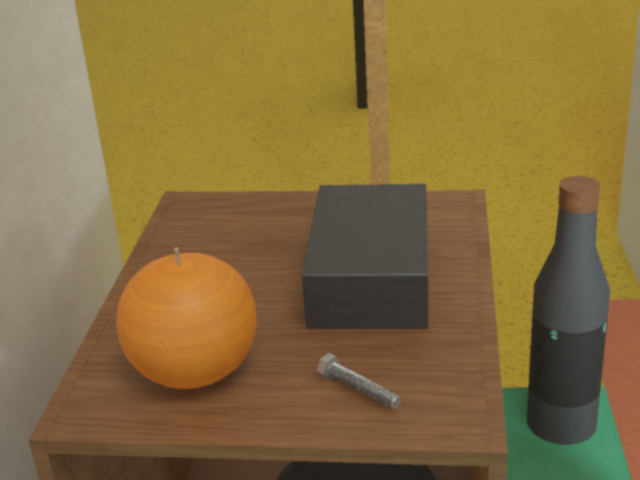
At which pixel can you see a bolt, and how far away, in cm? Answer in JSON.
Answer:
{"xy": [356, 381], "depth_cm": 53.3}

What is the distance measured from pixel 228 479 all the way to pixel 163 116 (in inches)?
113.29

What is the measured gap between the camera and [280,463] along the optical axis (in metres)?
0.816

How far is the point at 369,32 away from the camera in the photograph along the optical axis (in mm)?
1803

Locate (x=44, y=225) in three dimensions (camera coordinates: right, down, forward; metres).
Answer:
(-0.192, -0.010, 0.681)

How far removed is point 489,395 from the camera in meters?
0.528

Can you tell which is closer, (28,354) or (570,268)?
(28,354)

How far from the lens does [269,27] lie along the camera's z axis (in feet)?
14.580

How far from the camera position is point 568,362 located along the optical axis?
0.787 metres

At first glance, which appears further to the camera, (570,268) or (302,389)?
(570,268)

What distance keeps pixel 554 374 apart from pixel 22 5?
494 mm

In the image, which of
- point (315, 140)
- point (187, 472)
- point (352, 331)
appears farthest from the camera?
point (315, 140)

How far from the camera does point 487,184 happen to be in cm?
292.3

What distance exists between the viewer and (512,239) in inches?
103.42

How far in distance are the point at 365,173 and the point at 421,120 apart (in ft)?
1.487

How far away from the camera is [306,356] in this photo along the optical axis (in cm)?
57.0

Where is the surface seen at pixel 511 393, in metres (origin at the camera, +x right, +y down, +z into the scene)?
(0.175, 0.140, 0.893)

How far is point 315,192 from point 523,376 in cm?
145.9
